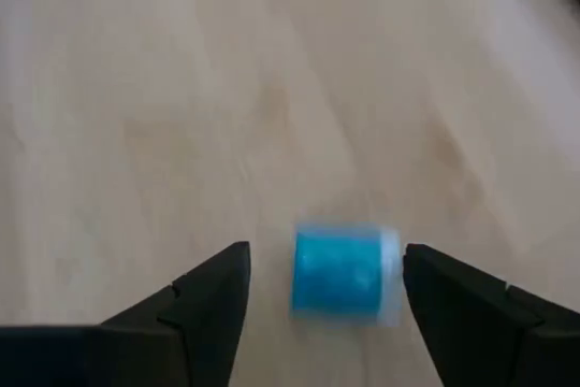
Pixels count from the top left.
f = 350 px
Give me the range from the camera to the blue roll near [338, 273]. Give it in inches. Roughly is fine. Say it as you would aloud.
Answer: Four inches
